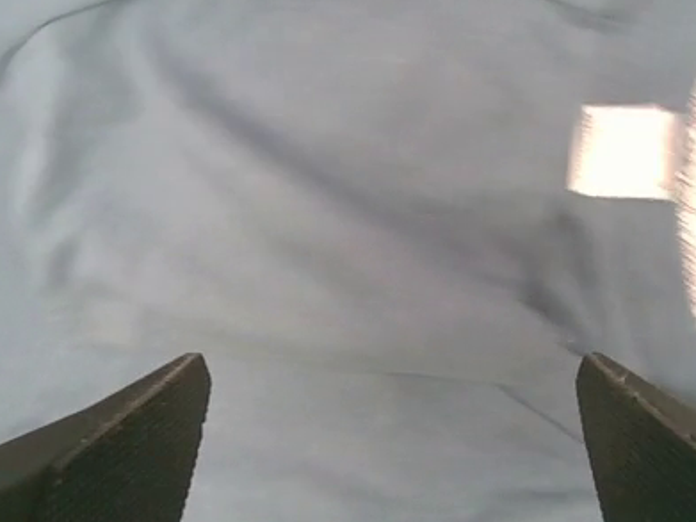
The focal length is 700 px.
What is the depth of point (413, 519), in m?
0.28
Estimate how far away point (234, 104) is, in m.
0.24
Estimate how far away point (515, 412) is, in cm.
25.2
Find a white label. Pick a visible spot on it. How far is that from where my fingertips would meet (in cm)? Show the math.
Where the fingertips would meet: pixel (391, 369), depth ≈ 14.9 cm
White label: pixel (623, 150), depth ≈ 21.7 cm
Forward = object depth − fingertip depth = 21.7 − 14.9 = 6.8 cm
Right of the fingertips ≈ 7.2 cm
Down from the fingertips ≈ -5.9 cm
Distance = √(forward² + right² + down²) = √(6.8² + 7.2² + (-5.9)²) = 11.5 cm
